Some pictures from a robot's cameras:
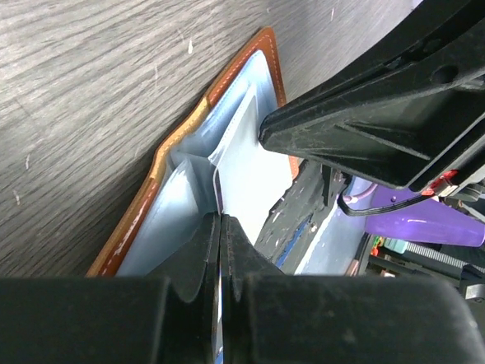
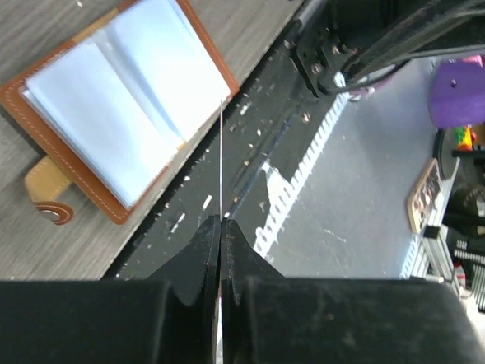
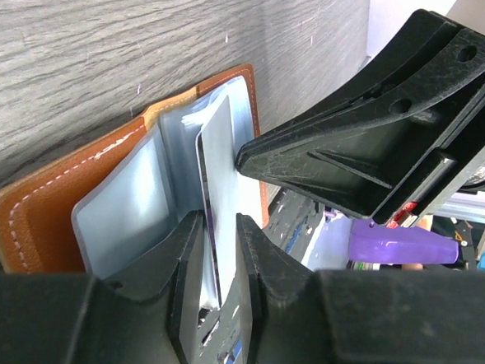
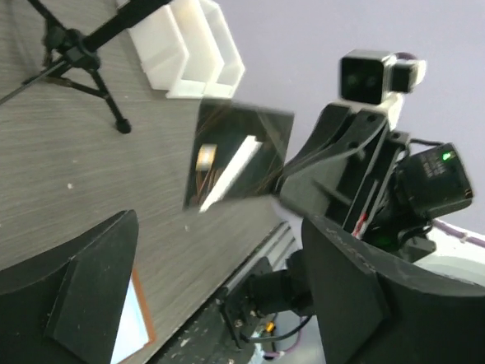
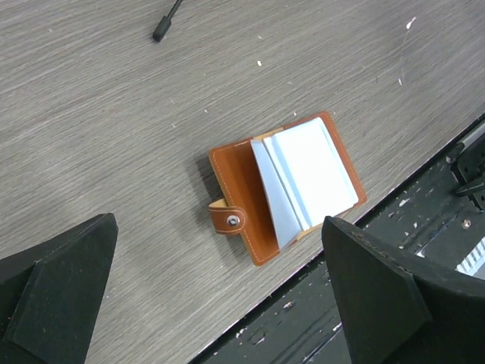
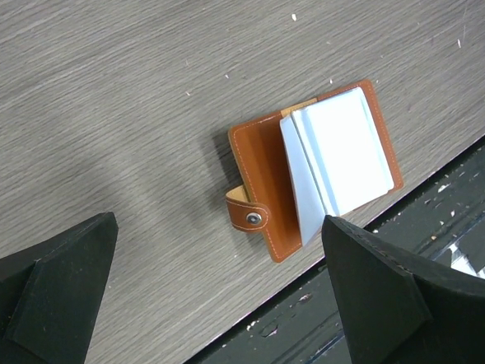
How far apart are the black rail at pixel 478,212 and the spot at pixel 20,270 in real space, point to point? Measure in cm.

41.5 centimetres

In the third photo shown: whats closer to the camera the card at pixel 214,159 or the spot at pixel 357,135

the card at pixel 214,159

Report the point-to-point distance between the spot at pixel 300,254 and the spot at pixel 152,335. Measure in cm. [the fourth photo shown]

24.2 centimetres

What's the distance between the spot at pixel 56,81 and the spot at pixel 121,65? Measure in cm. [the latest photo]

4.5 centimetres

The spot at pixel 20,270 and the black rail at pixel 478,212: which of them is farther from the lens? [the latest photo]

the black rail at pixel 478,212

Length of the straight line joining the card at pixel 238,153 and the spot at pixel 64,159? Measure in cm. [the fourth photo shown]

22.4 centimetres

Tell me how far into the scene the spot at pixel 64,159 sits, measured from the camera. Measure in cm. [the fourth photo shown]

34.1 centimetres

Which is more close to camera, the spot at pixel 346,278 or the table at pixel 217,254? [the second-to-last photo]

the spot at pixel 346,278

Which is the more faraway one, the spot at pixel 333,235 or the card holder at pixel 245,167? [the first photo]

the spot at pixel 333,235

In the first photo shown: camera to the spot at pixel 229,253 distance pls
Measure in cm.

9.7 centimetres

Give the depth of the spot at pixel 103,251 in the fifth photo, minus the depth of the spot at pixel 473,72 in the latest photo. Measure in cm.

-24.1 centimetres

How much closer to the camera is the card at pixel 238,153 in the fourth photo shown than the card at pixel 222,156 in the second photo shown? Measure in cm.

10.8 centimetres

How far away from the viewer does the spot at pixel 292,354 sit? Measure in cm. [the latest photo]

29.9 centimetres

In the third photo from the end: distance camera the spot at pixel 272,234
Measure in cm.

75.2 centimetres

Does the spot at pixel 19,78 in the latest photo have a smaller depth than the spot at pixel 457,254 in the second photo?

yes

